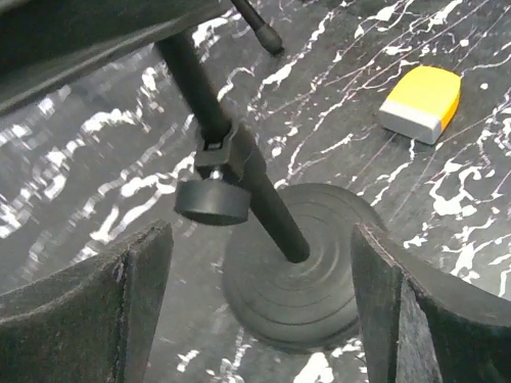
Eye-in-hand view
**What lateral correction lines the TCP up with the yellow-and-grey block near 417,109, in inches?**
right: 4.1in

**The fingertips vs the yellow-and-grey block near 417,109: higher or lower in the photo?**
lower

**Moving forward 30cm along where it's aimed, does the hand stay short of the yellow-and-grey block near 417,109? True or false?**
false

